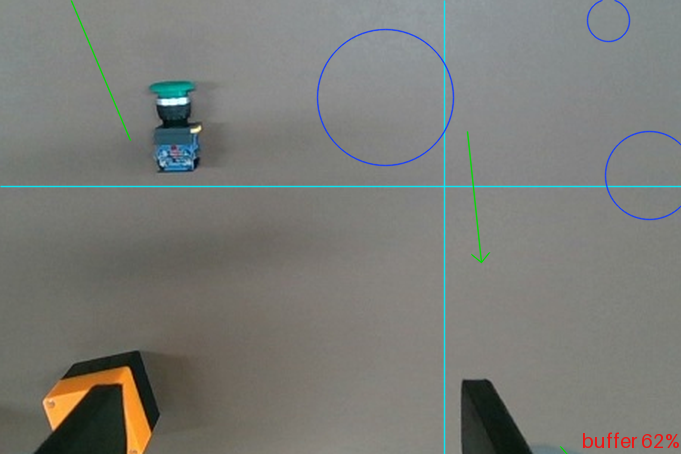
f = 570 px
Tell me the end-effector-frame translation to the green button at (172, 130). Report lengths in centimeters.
Left: 12.6 cm; up: 6.5 cm; forward: 35.1 cm
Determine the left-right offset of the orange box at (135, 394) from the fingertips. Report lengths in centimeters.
Left: 17.3 cm
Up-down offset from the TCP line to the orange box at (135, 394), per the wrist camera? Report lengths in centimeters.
Down: 18.4 cm
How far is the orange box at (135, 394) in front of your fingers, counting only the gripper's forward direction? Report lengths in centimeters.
Approx. 36.1 cm
